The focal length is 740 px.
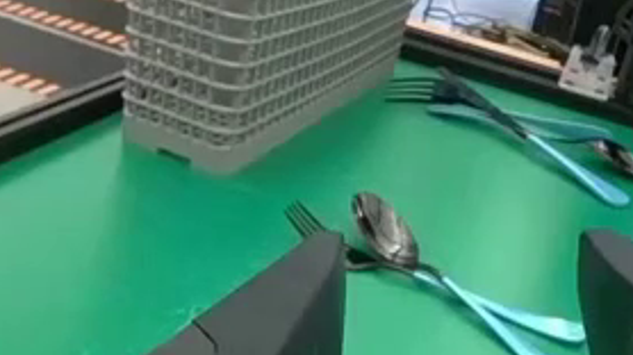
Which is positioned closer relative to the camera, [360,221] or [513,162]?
[360,221]

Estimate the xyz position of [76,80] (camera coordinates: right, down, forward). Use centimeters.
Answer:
(-82.7, -34.0, 266.7)

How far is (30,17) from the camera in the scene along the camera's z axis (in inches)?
123.98

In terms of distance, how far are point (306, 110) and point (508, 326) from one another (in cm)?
23.5

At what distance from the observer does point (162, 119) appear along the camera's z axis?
484mm

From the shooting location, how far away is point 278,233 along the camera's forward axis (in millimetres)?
429

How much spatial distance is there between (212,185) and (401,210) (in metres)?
0.120

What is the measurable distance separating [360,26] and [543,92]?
9.36 inches

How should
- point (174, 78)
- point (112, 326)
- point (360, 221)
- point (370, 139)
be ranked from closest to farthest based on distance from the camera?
point (112, 326) → point (360, 221) → point (174, 78) → point (370, 139)

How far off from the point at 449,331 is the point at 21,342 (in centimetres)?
19.5

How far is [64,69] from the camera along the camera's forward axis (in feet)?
8.955

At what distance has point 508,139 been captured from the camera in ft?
1.996

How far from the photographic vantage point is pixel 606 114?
0.696m

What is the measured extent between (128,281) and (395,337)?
0.132m

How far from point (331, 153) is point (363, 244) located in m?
0.118

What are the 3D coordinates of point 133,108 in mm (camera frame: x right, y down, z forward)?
(-117, -45, 492)

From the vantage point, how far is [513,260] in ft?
1.445

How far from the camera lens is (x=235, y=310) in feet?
0.262

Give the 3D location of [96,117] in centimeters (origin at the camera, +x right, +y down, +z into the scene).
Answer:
(-14.7, -4.1, 51.9)

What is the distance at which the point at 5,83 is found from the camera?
100.49 inches

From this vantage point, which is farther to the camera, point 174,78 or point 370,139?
point 370,139

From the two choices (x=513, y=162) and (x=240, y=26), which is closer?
(x=240, y=26)

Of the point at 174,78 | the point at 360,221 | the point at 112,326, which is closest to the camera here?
the point at 112,326
